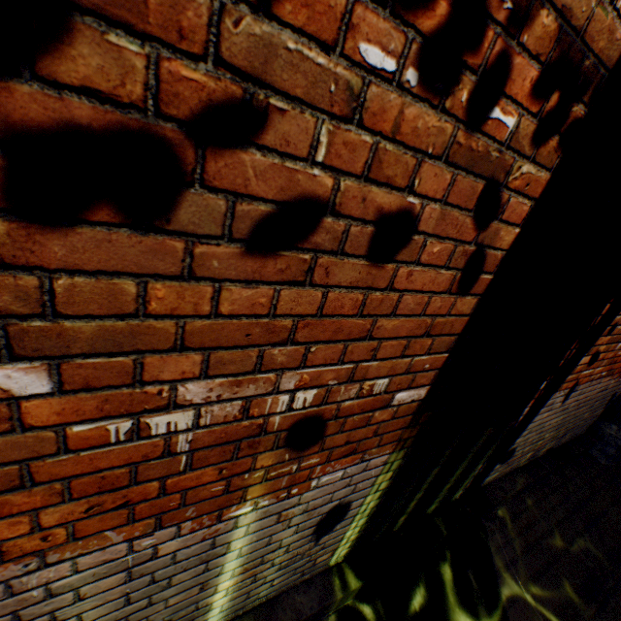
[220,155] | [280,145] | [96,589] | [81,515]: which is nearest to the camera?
[220,155]

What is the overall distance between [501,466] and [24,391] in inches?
158

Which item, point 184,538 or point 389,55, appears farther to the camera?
point 184,538

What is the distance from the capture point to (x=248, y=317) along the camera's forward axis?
822 mm

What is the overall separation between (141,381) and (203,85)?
0.65 meters

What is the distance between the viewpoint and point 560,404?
10.1ft

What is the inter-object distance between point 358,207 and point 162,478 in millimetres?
1014

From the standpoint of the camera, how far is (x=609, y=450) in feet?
15.1

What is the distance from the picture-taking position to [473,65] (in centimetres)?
75

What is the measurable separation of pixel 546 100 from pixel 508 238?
0.44 m

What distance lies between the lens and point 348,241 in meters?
0.84

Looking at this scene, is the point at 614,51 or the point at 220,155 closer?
the point at 220,155

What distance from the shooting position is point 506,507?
3410 millimetres

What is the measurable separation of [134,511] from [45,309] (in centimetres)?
77

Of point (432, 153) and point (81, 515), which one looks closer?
point (432, 153)

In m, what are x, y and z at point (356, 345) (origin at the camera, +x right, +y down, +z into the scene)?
(0.16, 0.12, 1.10)

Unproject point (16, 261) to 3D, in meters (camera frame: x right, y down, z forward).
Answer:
(-0.51, -0.08, 0.54)

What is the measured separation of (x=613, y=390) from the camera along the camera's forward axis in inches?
164

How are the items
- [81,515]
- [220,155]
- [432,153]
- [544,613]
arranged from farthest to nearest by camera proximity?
1. [544,613]
2. [81,515]
3. [432,153]
4. [220,155]

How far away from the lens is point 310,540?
1.85m

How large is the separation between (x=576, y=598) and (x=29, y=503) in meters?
4.69

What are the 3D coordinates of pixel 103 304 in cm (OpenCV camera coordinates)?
(-43, -1, 64)

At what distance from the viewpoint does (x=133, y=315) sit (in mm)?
678
